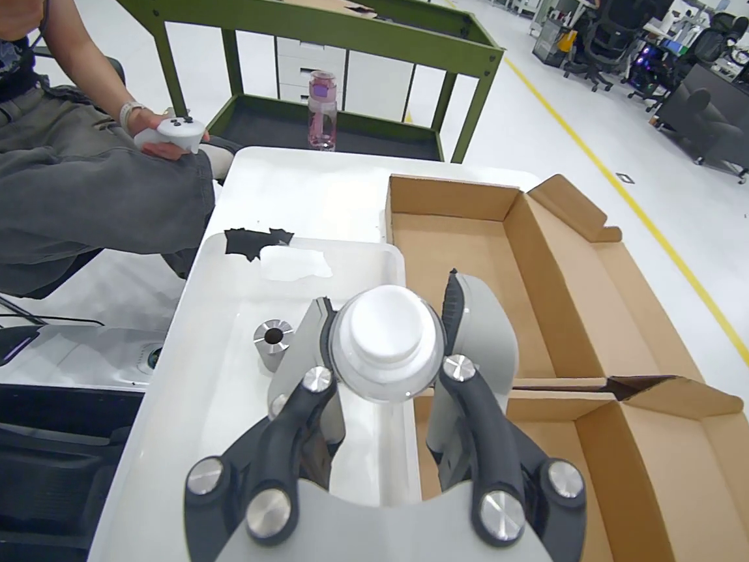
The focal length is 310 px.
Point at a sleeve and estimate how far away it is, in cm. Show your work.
Position in the image: (274, 347)
Edges: (262, 360), (279, 320)
Size in the image = √((279 - 262)² + (360 - 320)²) = 43 px
Actual size ≈ 4.2 cm
Distance from the camera = focal length · actual size / size in the image = 310 · 4.2 / 43 = 30.3 cm
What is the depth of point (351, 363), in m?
0.10
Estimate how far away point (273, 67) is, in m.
2.20
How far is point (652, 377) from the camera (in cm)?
29.2
